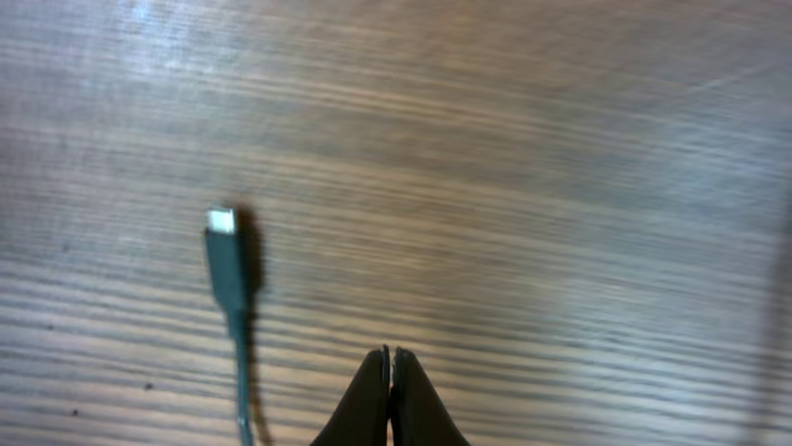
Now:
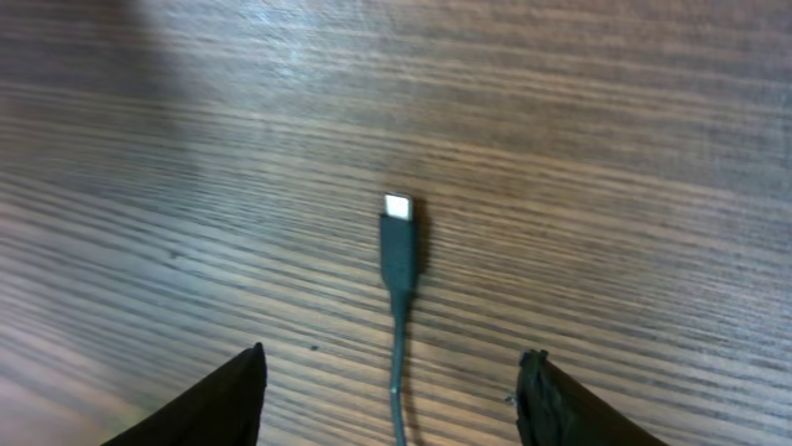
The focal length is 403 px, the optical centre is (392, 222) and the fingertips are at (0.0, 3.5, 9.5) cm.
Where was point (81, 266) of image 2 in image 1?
out of view
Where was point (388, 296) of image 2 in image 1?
[223, 319]
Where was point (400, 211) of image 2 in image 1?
[223, 226]
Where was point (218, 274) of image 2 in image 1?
[20, 315]
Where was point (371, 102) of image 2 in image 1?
[178, 114]
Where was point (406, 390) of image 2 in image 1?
[258, 419]
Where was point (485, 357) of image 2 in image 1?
[331, 372]
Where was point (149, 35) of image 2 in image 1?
out of view
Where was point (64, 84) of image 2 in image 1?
out of view
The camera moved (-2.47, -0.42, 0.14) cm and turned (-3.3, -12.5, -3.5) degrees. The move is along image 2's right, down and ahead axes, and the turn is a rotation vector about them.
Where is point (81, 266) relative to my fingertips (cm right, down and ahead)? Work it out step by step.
Match in image 1: out of view, so can't triangulate
Depth ~ 17.0 cm
Right of the camera ~ -13.3 cm
Down from the camera ~ 1.9 cm
From the fingertips = (right, down, depth) - fingertips = (-13.3, 1.9, 17.0) - (0.0, 3.5, 9.5) = (-13.3, -1.6, 7.5) cm
Is that point where the fingertips would close? no
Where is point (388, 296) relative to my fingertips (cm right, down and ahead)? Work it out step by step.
Match in image 1: (223, 319)
Lens distortion: small
Corrected for the turn = (223, 319) rotated by (3.3, 12.5, 3.5) degrees = (316, 282)
Parallax in x = 316 - 388 = -72 px
Pixels from centre = 316 - 392 = -76 px
Depth = (focal length * move right - pixels from centre * move ahead) / parallax = (403 * (-2.47) - (-76) * 0.14) / (-72) = (-995.41 - (-10.64)) / (-72) = -984.77 / (-72) = 13.7 cm
Right of the camera = (x - centre x) * depth / focal length = (388 - 392) * 13.7 / 403 = -0.1 cm
Down from the camera = (y - centre y) * depth / focal length = (296 - 222) * 13.7 / 403 = 2.5 cm
From the fingertips = (right, down, depth) - fingertips = (-0.1, 2.5, 13.7) - (0.0, 3.5, 9.5) = (-0.1, -1.0, 4.2) cm
Is that point where the fingertips would close? no
